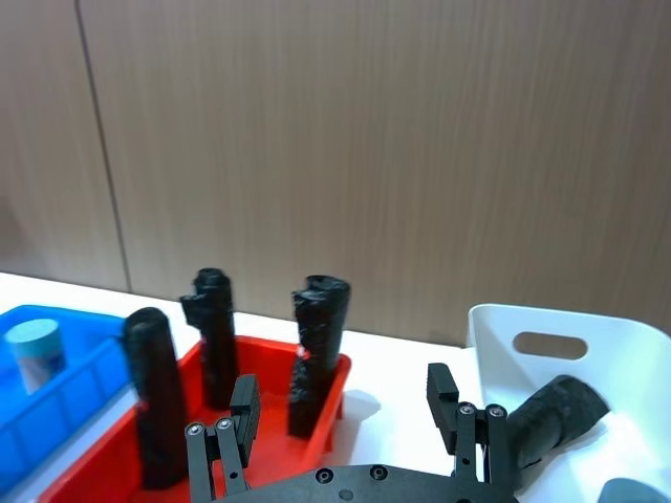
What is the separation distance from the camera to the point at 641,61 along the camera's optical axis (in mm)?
414

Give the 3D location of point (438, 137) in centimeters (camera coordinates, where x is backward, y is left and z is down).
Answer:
(-49.6, -12.6, -13.8)

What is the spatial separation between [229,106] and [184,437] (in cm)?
41.2

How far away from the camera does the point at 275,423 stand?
17.40 inches

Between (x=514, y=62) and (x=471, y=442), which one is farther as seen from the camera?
(x=514, y=62)

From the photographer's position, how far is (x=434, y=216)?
530 millimetres

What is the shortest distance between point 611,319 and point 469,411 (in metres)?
0.394

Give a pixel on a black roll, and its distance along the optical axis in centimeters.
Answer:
(556,414), 40.4 centimeters

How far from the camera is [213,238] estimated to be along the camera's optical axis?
63.4cm

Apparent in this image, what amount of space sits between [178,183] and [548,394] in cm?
55.5

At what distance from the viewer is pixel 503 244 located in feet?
1.697

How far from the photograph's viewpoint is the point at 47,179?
0.680 metres

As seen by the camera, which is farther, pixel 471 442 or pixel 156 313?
pixel 156 313

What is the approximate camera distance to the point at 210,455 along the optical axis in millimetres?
128

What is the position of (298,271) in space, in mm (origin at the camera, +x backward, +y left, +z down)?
(-615, 53, 30)

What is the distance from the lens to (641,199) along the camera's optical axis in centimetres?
45.6

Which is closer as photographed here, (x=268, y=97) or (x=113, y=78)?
(x=268, y=97)

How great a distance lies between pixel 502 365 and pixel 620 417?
0.127 metres
